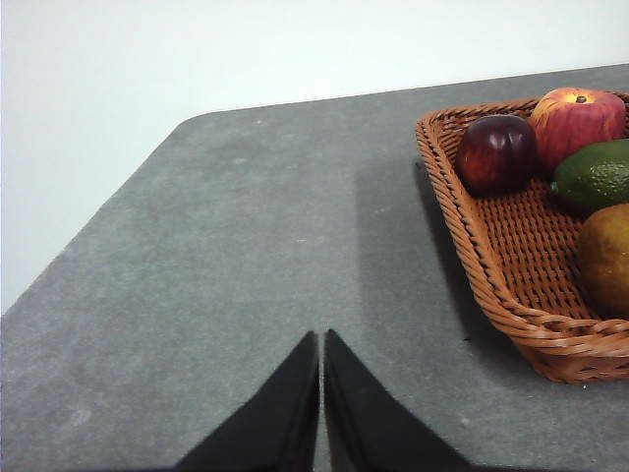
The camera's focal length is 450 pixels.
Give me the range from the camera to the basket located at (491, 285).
Around 0.218 m.
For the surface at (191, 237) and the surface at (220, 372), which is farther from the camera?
The surface at (191, 237) sits farther back.
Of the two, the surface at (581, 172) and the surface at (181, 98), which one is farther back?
The farther one is the surface at (181, 98).
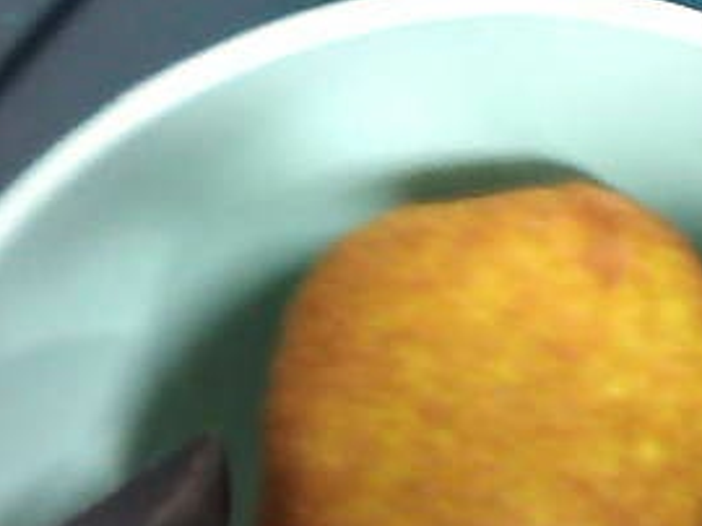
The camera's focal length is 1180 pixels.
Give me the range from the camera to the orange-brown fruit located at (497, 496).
Around 0.116 m.
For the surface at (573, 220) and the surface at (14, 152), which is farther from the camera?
The surface at (14, 152) sits farther back.
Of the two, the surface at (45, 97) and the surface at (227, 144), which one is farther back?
The farther one is the surface at (45, 97).
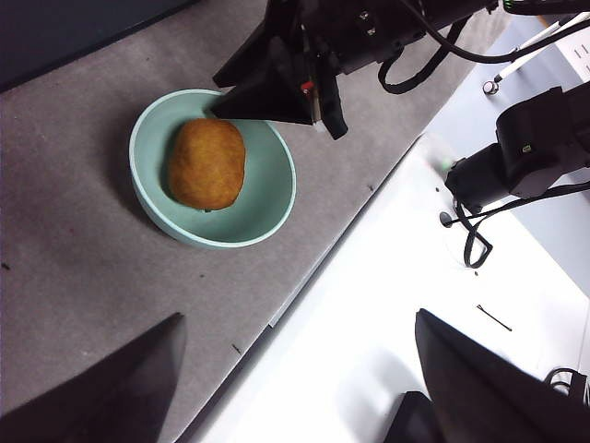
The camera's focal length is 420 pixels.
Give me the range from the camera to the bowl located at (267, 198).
Around 0.333 m.
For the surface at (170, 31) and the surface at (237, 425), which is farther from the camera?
The surface at (170, 31) sits farther back.
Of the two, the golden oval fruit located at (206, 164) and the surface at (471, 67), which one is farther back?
The farther one is the surface at (471, 67).
